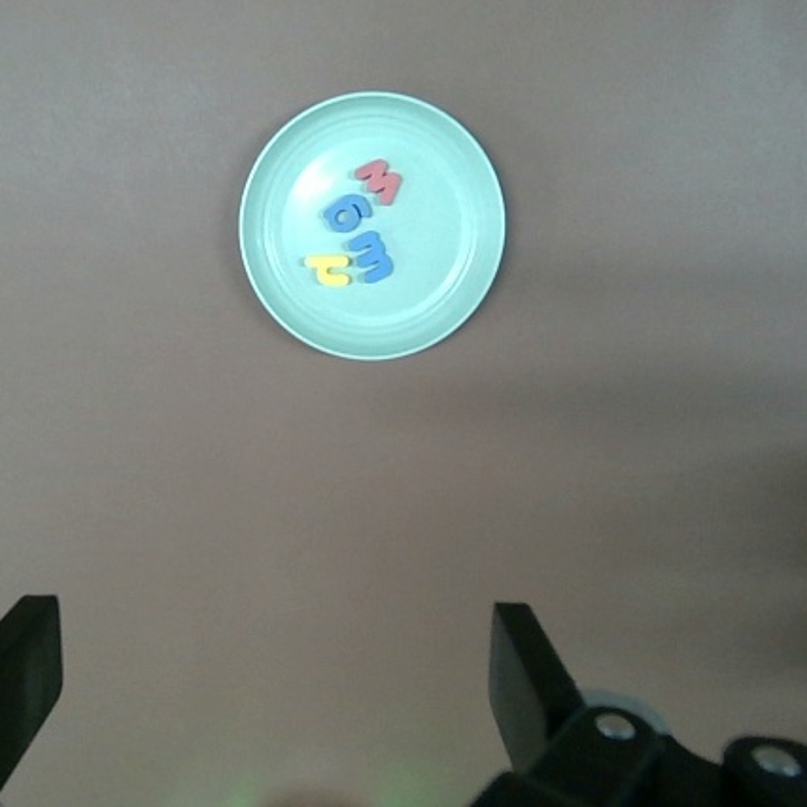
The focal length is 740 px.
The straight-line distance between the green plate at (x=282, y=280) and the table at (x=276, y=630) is thirty-one centimetres.
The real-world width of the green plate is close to twenty centimetres.
